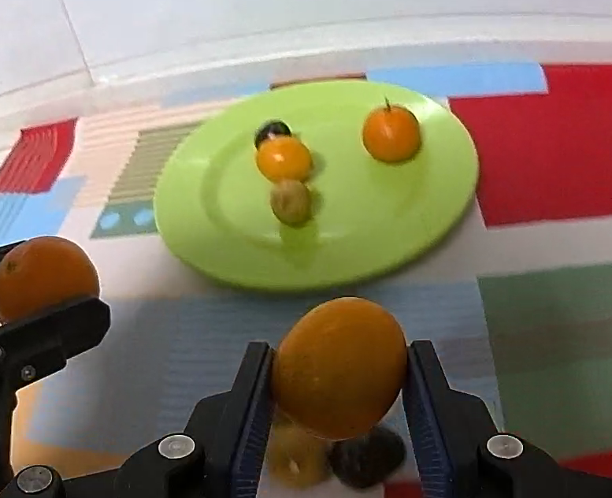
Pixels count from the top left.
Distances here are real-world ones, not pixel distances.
* **pixel column 207, row 479 distance from pixel column 89, row 233:** 31 cm
* **pixel column 459, row 477–pixel column 244, row 146 distance:** 32 cm
* **lens-to-pixel column 179, row 152 distance:** 35 cm
